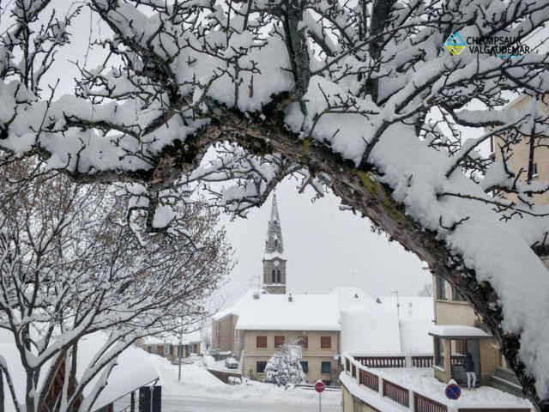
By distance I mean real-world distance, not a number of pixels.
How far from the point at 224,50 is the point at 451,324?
60.1ft

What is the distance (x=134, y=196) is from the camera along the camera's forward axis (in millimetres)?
5746

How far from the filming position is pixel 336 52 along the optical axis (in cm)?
482

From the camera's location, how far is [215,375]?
37.5 meters

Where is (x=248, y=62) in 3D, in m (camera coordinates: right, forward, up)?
(-0.24, 3.57, 1.31)

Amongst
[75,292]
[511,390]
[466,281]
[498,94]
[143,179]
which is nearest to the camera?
[466,281]

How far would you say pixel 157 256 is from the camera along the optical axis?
30.6 feet

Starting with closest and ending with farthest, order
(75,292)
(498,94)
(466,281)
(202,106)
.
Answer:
(466,281) < (202,106) < (498,94) < (75,292)

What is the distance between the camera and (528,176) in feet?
11.8

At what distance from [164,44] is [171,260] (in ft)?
20.9

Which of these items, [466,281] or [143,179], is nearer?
[466,281]

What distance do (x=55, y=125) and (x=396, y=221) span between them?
11.1 feet

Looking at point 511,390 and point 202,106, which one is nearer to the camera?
point 202,106

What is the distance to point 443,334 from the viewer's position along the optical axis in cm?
1547

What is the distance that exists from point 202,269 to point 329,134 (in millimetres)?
6945

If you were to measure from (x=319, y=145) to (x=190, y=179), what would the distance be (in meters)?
2.68

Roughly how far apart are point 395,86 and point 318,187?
239 centimetres

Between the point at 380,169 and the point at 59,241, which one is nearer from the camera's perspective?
the point at 380,169

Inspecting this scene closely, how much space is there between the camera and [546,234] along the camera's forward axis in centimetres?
335

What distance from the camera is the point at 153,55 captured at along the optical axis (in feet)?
11.6

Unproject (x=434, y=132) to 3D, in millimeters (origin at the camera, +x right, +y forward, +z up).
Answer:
(2211, 5402, 1013)

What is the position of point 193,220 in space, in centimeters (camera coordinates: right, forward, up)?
(-219, 1056, -38)

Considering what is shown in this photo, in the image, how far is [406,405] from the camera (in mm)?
11883
